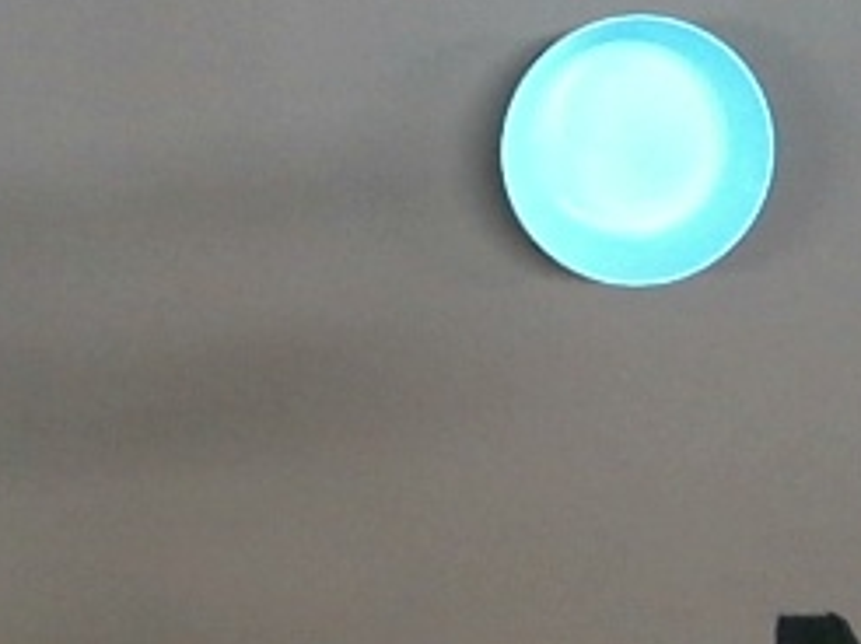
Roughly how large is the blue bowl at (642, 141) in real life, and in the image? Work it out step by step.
True size ≈ 12.3 cm
Edge pixels: (637, 15), (637, 285)
Size in pixels = 285 − 15 = 270 px
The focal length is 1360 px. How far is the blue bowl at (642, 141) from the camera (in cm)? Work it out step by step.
Depth = focal length × true size / size in pixels = 1360 × 12.3 / 270 = 62.0 cm
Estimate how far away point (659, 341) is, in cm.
65.3
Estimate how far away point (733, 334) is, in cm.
65.2
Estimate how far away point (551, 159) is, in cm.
63.6
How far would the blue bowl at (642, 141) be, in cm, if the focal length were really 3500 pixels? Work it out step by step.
Depth = focal length × true size / size in pixels = 3500 × 12.3 / 270 = 159.4 cm
